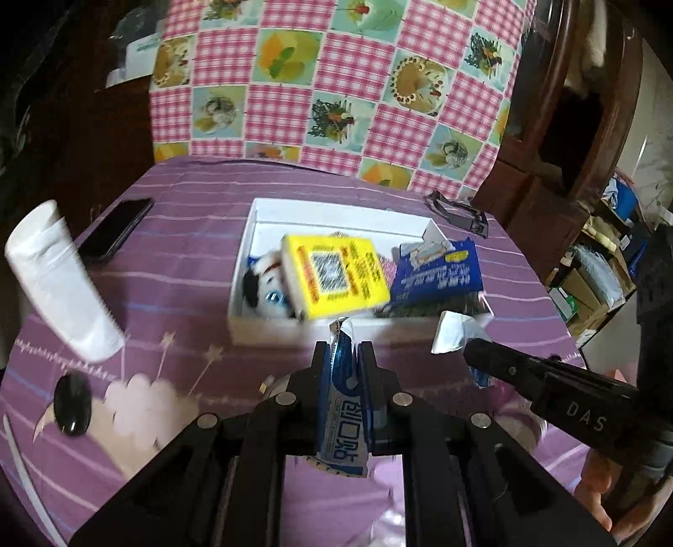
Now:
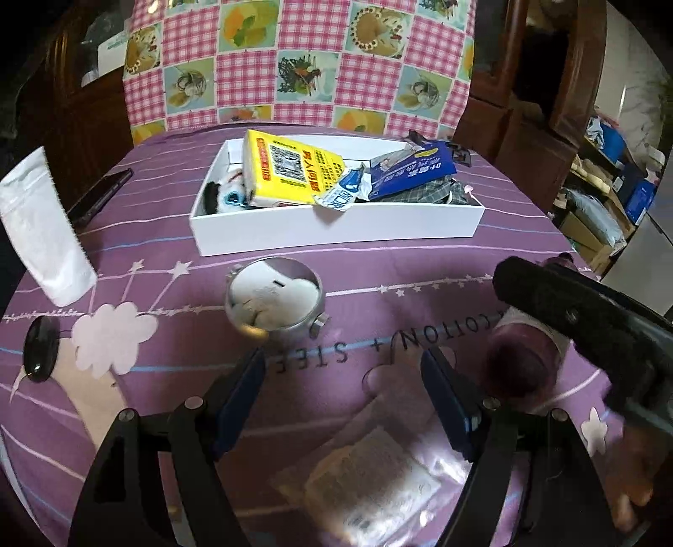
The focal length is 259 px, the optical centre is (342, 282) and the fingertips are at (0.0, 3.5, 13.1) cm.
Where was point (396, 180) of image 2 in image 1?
[425, 288]
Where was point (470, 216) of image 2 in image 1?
[482, 321]
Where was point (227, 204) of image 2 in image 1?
[267, 302]
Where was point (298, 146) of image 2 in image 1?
[336, 242]
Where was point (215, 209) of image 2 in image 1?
[254, 306]
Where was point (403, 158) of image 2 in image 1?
[434, 256]
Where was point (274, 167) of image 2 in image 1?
[320, 283]
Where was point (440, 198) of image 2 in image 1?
[458, 306]
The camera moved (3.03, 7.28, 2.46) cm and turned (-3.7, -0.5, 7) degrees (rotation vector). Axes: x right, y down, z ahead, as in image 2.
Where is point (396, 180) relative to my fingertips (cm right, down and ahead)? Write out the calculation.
In image 1: (425, 288)
Lens distortion: too large to triangulate
Depth by eye ≈ 22.2 cm
Right of the camera ≈ 5.0 cm
Down from the camera ≈ -9.4 cm
Offset = (right, down, depth) - fingertips = (5.0, -9.4, 22.2) - (0.0, 3.5, 13.1) = (5.0, -12.9, 9.1) cm
If I closed now, would that point be between the fingertips? no
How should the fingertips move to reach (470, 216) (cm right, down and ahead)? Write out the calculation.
In image 1: (482, 321)
Lens distortion: too large to triangulate
Depth by eye ≈ 22.5 cm
Right of the camera ≈ 12.6 cm
Down from the camera ≈ -6.5 cm
Offset = (right, down, depth) - fingertips = (12.6, -6.5, 22.5) - (0.0, 3.5, 13.1) = (12.6, -10.0, 9.4) cm
If I closed now, would that point be between the fingertips? no
